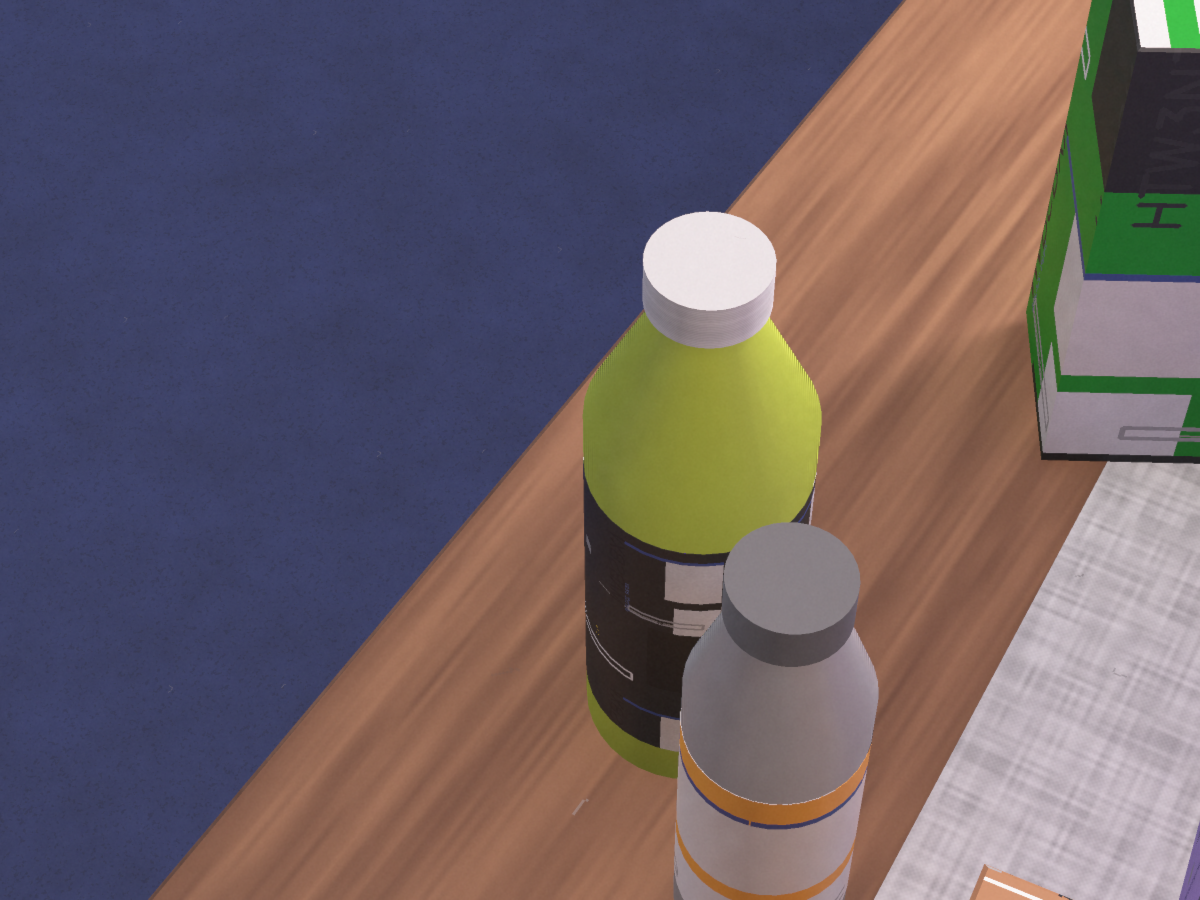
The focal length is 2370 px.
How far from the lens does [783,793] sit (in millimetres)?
550

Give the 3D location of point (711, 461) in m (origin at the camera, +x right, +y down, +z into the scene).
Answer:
(0.026, 0.003, 0.553)

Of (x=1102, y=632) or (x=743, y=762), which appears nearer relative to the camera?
(x=743, y=762)

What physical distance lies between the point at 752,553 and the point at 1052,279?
22.5 centimetres

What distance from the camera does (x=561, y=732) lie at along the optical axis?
669mm

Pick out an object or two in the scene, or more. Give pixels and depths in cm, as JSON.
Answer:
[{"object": "bottle", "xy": [685, 469], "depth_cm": 55.5}]

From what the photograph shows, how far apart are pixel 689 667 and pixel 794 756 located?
34 millimetres

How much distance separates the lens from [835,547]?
1.725 ft

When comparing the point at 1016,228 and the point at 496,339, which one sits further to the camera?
the point at 496,339

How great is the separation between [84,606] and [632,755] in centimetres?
92.3

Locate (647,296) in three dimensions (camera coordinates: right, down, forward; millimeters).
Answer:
(11, -35, 535)

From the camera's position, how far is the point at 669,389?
54.7cm

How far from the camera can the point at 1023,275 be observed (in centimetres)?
77.4

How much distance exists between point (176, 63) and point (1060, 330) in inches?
49.15

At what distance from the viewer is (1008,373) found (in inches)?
29.48

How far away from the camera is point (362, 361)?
64.63 inches

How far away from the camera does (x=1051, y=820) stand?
0.649 m

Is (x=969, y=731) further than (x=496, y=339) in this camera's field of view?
No
